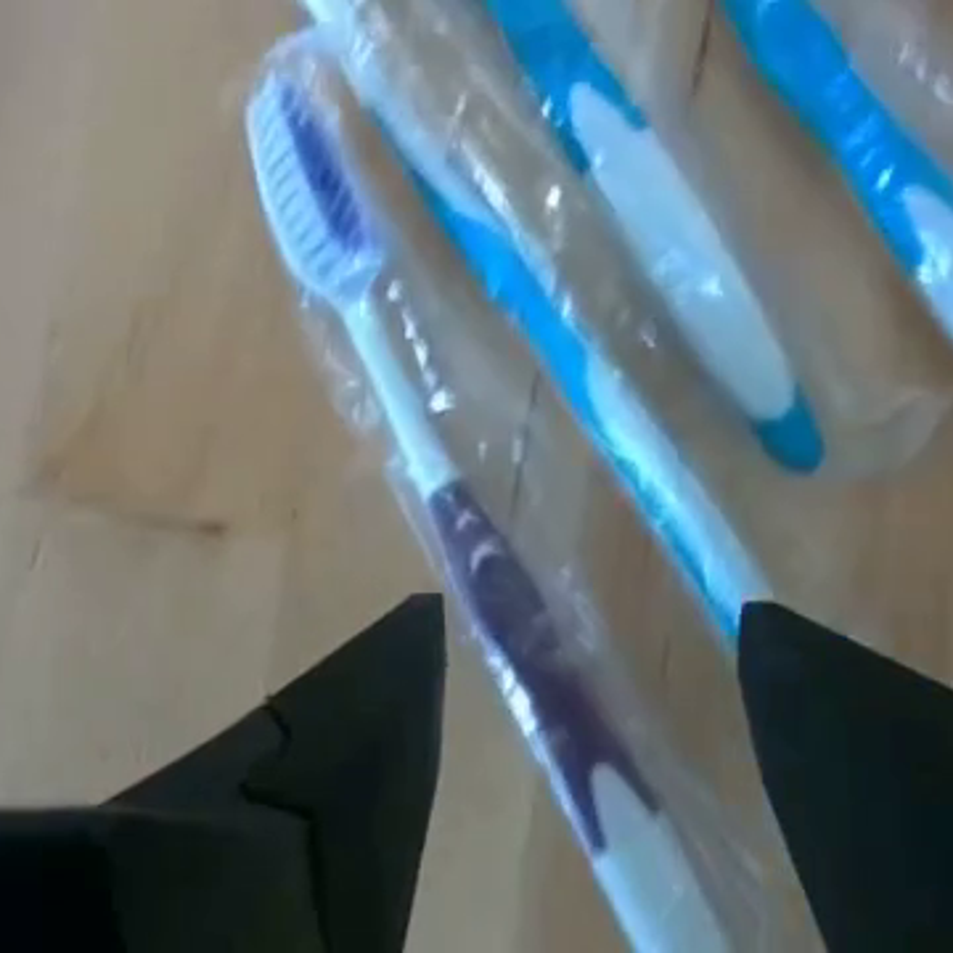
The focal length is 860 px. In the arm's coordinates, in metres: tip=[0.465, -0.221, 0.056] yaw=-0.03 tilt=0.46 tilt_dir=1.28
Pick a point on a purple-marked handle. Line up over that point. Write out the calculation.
Purple-marked handle: at (504, 615)
Going straight down, the gripper lands at: (562, 620)
Error right in the picture: about -0.009 m
Error up in the picture: about 0.001 m
Picture right, in the arm's axes = (cos(yaw), sin(yaw)) = (cos(-0.03), sin(-0.03)) = (1.000, -0.030)
Picture up, in the arm's axes = (-sin(yaw), cos(yaw)) = (0.030, 1.000)
Move = error right * picture right + error up * picture up = -0.009 * (1.000, -0.030) + 0.001 * (0.030, 1.000) = (-0.009, 0.001) m
Target = tip + move = (0.465, -0.221) + (-0.009, 0.001) = (0.456, -0.220) m
Distance to move = sqrt((-0.009)^2 + 0.001^2) = 0.009 m
Lined up before moving (within 0.02 m)? 0.009 < 0.02, so yes
